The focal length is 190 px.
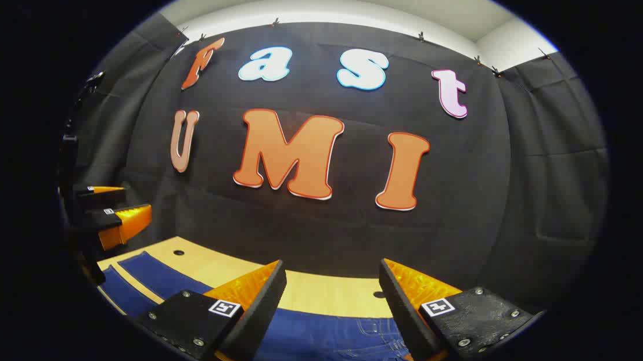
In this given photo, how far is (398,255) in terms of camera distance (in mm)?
661

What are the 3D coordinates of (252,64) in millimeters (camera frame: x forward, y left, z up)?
(620, 309, 575)

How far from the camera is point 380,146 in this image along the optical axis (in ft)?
2.015

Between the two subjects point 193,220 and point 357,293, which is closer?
point 357,293

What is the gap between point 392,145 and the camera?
2.004 ft

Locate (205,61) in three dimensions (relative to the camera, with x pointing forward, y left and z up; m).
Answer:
(0.611, 0.602, 0.681)

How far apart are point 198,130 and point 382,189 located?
78.8 cm

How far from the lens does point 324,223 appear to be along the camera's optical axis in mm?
654

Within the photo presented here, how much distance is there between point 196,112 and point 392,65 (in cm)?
86.8

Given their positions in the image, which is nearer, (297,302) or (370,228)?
(297,302)

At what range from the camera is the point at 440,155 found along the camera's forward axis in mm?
610

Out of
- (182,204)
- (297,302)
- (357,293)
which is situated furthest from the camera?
(182,204)

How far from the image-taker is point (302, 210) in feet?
2.126

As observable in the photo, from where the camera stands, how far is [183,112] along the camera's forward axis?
2.071 ft

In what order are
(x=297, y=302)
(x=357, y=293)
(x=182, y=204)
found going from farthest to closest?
(x=182, y=204) → (x=357, y=293) → (x=297, y=302)

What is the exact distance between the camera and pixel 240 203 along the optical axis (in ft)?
2.187

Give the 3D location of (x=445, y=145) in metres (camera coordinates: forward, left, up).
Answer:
(0.606, -0.488, 0.159)

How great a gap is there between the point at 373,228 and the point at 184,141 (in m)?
0.888

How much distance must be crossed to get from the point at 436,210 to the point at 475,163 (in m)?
0.309

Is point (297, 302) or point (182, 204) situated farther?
point (182, 204)

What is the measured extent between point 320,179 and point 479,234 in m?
0.807

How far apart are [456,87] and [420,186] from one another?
57.9cm

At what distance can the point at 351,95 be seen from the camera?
61.0 cm
